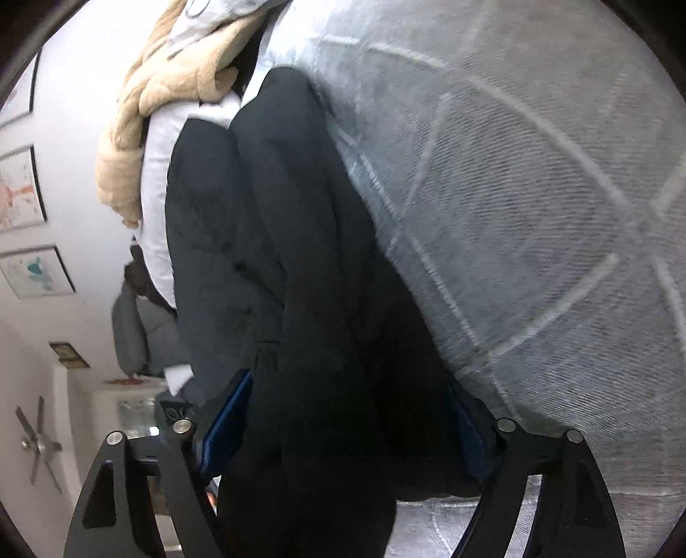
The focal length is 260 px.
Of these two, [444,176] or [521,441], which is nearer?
[521,441]

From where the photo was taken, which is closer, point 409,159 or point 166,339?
point 409,159

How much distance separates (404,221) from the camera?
11.9cm

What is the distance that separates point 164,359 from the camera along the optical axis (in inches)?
46.55

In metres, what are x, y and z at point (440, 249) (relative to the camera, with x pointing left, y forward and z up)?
(-0.039, 0.102, 0.021)

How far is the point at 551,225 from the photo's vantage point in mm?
56

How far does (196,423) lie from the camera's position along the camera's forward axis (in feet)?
0.230

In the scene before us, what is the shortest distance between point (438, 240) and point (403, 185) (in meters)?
0.032

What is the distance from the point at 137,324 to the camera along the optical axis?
3.602 ft

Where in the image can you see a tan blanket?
(120, 171)

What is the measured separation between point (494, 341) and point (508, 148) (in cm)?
6.8

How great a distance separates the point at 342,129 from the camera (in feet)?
0.494

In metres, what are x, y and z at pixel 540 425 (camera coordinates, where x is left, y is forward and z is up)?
(-0.075, 0.073, -0.048)

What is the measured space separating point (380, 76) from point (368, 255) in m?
0.093

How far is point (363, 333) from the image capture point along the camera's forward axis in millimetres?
116

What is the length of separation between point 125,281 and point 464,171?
1695mm

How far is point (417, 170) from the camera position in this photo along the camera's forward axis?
0.101 meters

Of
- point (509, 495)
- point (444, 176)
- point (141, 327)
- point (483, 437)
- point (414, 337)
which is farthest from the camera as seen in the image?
point (141, 327)
